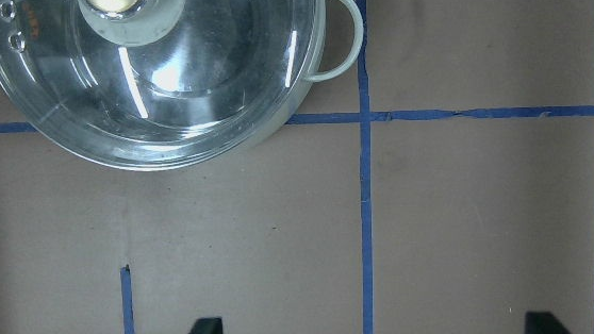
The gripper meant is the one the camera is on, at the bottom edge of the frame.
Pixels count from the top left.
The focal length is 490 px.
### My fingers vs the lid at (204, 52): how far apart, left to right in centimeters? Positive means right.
-12.4

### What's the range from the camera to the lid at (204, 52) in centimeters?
41.8

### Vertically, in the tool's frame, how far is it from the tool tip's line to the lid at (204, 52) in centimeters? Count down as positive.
-11.2

